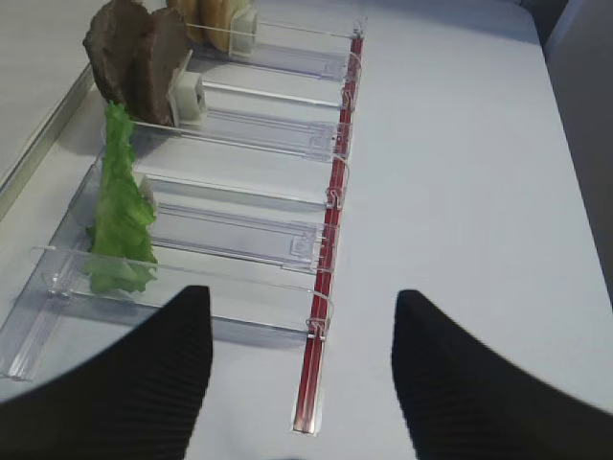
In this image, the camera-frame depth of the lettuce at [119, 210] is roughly 10.3 in.
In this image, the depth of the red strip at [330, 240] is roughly 13.5 in.
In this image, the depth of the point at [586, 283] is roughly 13.4 in.
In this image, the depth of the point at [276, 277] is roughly 12.7 in.
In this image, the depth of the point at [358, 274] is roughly 12.9 in.
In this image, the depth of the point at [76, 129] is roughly 15.2 in.
